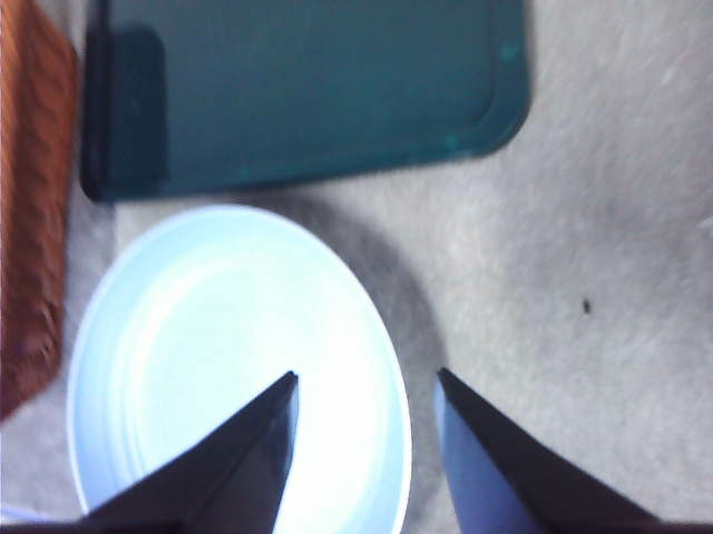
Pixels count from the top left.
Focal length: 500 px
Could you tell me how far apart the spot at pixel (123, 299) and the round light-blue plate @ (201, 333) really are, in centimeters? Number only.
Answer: 4.4
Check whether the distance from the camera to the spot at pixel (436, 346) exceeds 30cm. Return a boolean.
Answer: False
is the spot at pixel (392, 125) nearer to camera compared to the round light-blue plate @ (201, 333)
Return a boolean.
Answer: True
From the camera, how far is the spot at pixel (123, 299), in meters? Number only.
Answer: 0.266
